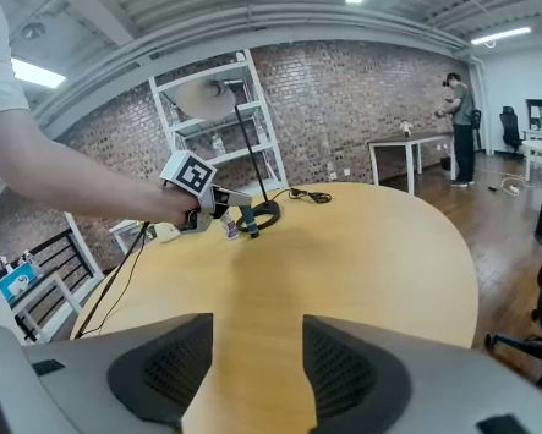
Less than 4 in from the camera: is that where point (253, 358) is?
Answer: No.
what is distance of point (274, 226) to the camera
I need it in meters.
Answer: Around 0.521 m.
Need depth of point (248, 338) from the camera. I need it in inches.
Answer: Roughly 8.2 in from the viewpoint.
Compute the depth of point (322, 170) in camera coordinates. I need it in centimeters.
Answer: I'd say 261.8 cm.
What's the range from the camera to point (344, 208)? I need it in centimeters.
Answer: It's roughly 50.4 cm from the lens.
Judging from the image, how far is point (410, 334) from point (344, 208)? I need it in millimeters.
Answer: About 388 mm, straight-line.
